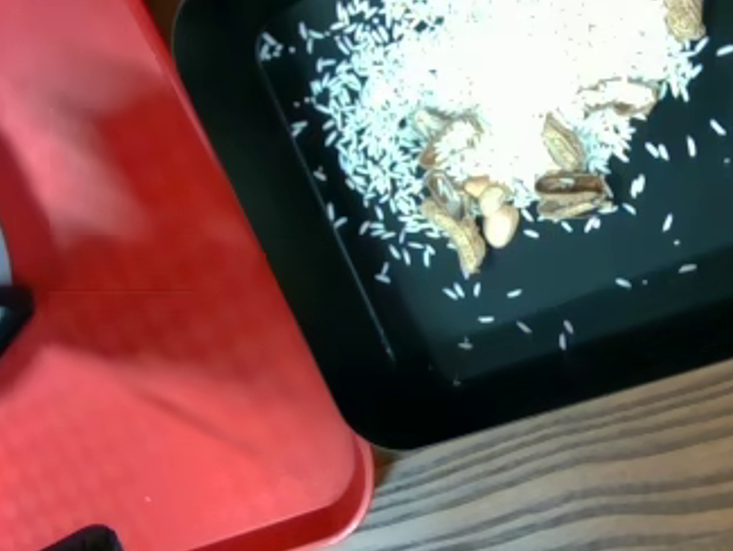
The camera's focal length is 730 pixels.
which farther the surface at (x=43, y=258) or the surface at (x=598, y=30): the surface at (x=43, y=258)
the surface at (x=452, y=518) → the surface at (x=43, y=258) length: 9.2 inches
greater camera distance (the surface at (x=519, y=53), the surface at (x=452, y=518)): the surface at (x=452, y=518)
